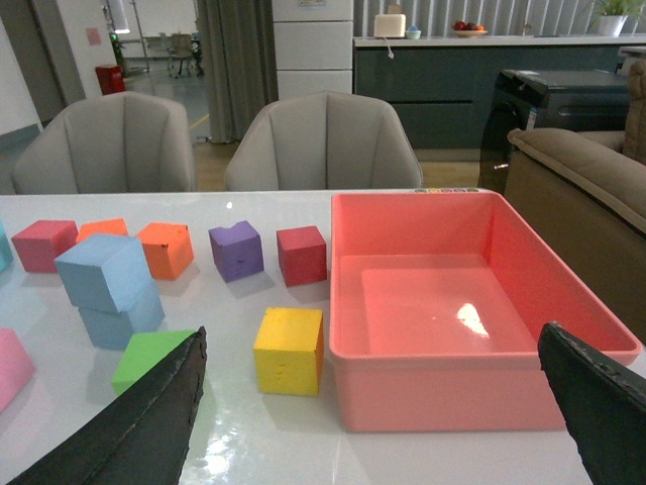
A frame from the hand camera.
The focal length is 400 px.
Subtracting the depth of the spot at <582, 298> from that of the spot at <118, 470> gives -0.315m.
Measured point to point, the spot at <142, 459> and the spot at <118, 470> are 0.007m apart.
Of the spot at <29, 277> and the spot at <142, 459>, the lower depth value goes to the spot at <142, 459>.
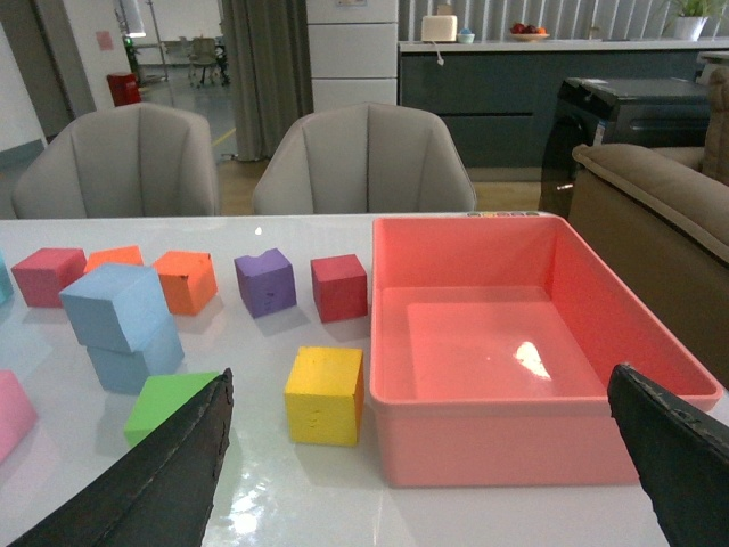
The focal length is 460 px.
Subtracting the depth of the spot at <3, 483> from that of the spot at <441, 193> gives 0.615m.
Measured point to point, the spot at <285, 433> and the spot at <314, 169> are 0.730m apart.
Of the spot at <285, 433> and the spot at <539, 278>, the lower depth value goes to the spot at <285, 433>.
